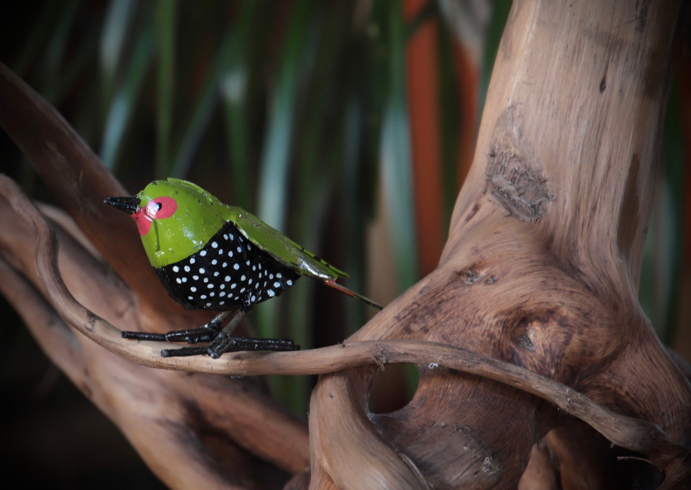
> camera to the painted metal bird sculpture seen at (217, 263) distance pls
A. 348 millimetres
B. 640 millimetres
A
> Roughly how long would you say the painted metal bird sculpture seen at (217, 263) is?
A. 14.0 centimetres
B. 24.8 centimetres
A
